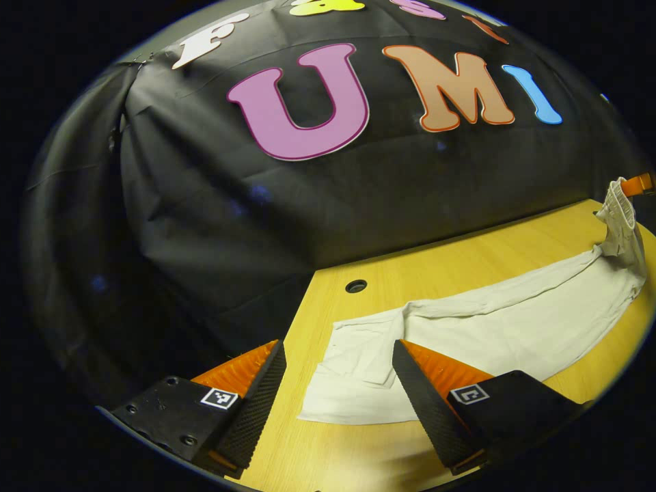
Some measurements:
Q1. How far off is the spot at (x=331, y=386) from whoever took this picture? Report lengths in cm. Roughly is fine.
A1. 24 centimeters.

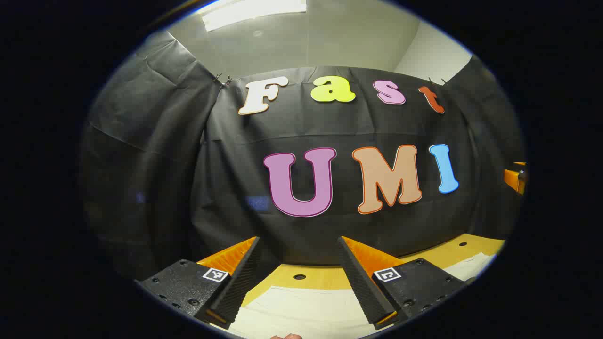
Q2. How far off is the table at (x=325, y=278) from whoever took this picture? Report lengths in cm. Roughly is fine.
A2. 48 centimeters.

